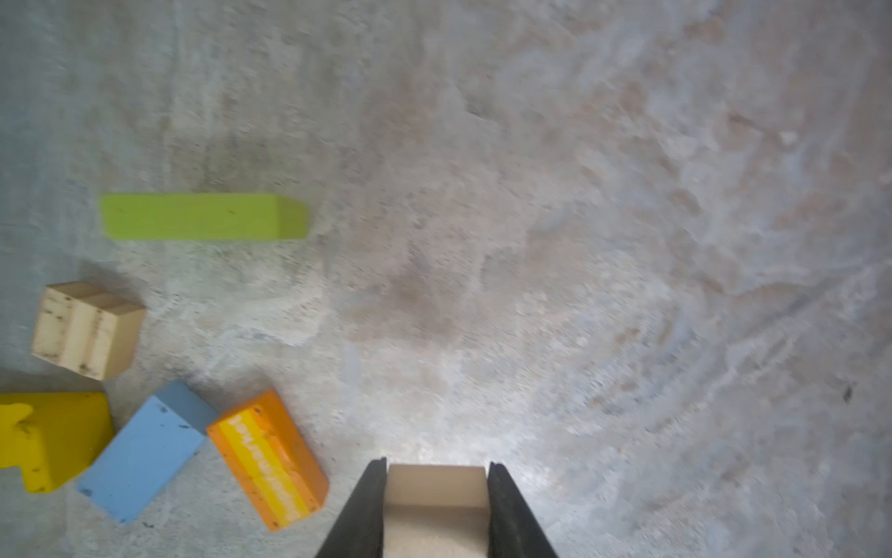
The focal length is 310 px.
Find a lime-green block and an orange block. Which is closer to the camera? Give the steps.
Lime-green block: pixel (137, 215), depth: about 10.8 cm
Orange block: pixel (255, 435), depth: about 14.1 cm
Comparison: 10.8 < 14.1
Answer: lime-green block
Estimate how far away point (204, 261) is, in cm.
14.1
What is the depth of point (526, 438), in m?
0.162
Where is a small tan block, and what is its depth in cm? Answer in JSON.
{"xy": [88, 322], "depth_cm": 13.0}
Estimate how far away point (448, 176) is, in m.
0.138
